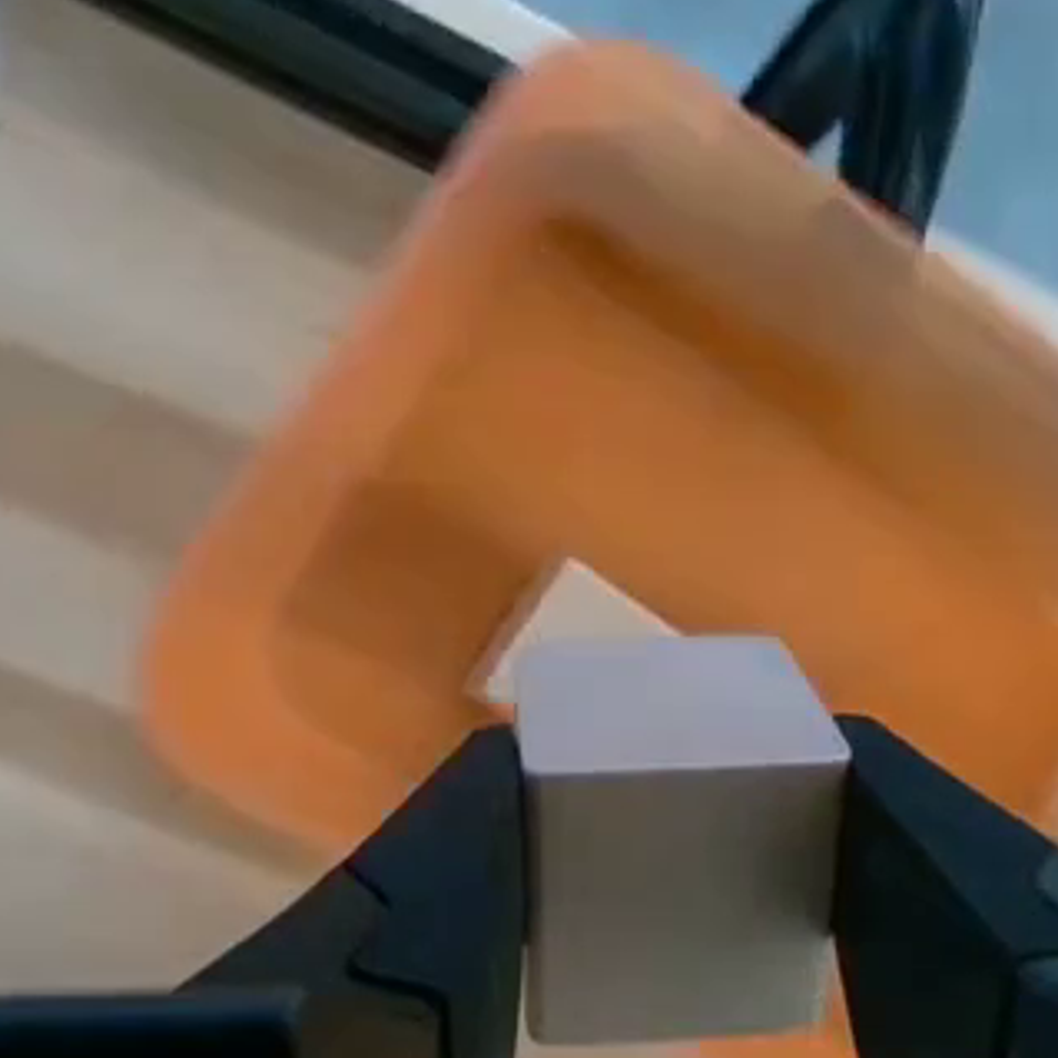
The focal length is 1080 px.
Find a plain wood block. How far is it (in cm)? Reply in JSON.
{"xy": [684, 751], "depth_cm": 9.2}
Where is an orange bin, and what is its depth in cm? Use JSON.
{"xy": [668, 383], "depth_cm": 23.2}
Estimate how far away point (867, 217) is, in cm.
16.9
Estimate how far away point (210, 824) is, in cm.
20.7
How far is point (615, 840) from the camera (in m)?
0.091
